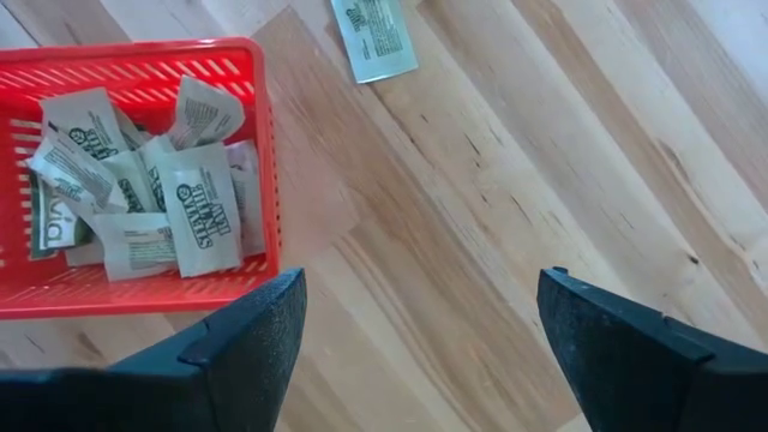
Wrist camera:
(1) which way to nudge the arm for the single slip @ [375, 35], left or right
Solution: Pretty sure it's left.
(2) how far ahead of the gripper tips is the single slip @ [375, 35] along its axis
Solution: The single slip @ [375, 35] is 13.9 cm ahead.
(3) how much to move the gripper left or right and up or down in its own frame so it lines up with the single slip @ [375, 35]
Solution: The gripper should go 1.9 cm left and 7.5 cm up.
